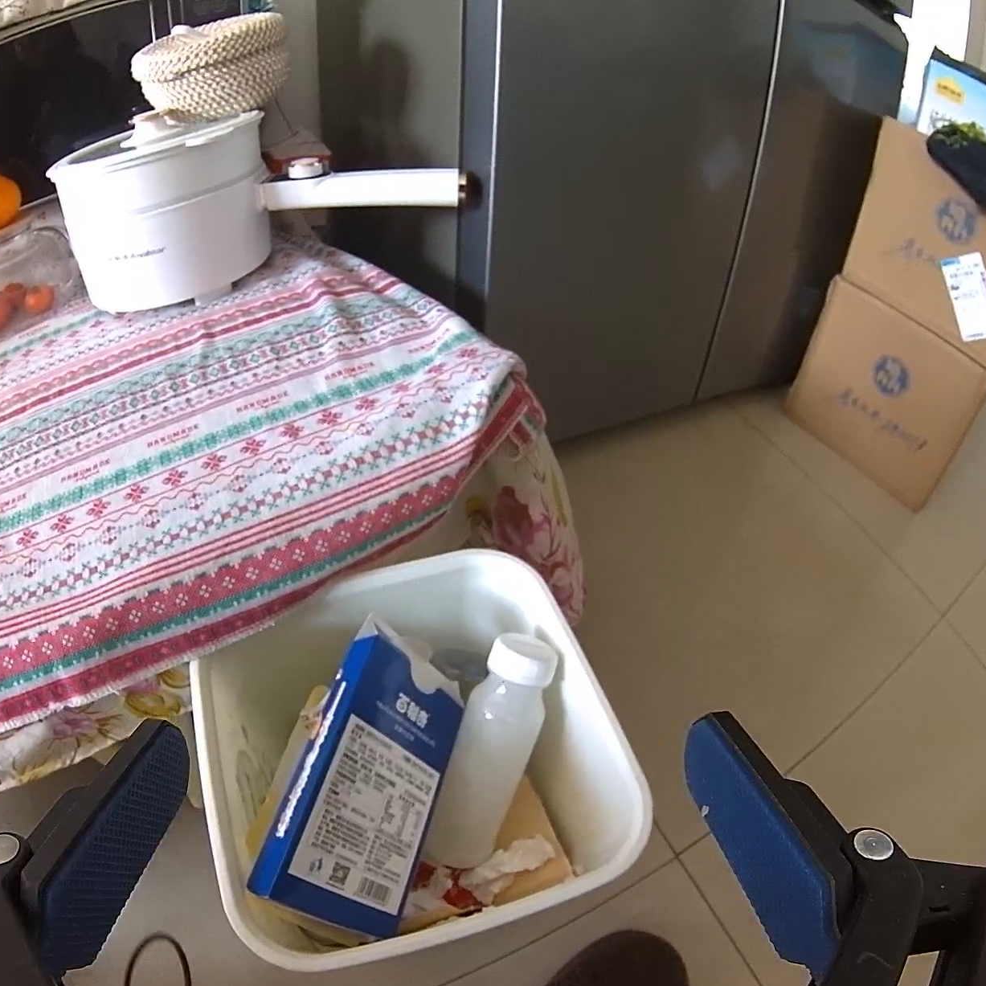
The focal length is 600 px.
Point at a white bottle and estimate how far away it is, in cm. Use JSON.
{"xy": [497, 748], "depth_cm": 35.3}
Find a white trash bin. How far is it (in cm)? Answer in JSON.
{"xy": [609, 772], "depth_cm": 31.4}
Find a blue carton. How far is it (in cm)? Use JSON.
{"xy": [360, 780], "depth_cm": 30.3}
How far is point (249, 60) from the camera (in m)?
0.435
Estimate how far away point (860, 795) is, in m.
0.527
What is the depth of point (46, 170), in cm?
52.5
